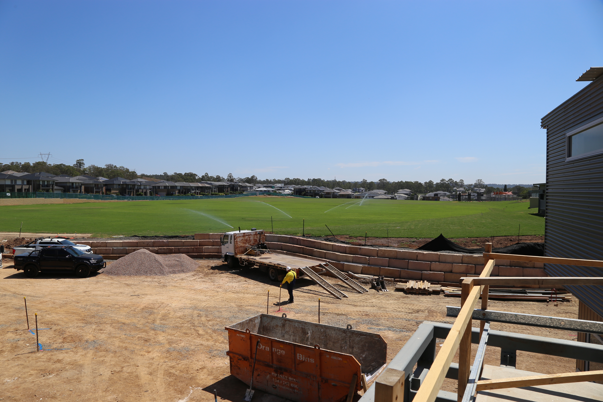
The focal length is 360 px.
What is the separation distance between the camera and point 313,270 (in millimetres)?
23500

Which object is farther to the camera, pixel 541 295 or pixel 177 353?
pixel 541 295

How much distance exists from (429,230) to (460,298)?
15.3m

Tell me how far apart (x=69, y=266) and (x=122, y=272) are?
3.21 m

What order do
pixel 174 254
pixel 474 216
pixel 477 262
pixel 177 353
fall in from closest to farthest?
pixel 177 353
pixel 477 262
pixel 174 254
pixel 474 216

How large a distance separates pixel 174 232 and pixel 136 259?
38.0 feet

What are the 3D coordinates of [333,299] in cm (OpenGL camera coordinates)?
(175, -532, -1956)

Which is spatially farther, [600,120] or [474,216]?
[474,216]

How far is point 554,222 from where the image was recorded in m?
13.6

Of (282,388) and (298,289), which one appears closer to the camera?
(282,388)

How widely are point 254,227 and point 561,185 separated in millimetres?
28612

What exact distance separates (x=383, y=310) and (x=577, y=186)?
9481 millimetres

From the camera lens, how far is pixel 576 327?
4.00 metres

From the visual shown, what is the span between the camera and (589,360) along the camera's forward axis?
158 inches

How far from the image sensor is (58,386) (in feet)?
33.5

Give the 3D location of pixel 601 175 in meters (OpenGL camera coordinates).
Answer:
(7.91, 0.66, -9.55)

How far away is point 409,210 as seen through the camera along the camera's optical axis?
69312 millimetres

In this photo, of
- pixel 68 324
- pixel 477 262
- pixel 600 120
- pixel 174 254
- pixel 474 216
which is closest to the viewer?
pixel 600 120

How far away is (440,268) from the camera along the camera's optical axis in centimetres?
2203

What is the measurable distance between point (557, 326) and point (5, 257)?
3613cm

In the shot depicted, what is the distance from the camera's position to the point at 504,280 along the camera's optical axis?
3545 millimetres

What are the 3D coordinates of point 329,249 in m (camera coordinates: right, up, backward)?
(2.05, -3.57, -26.61)

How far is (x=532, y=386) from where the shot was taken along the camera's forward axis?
444 centimetres
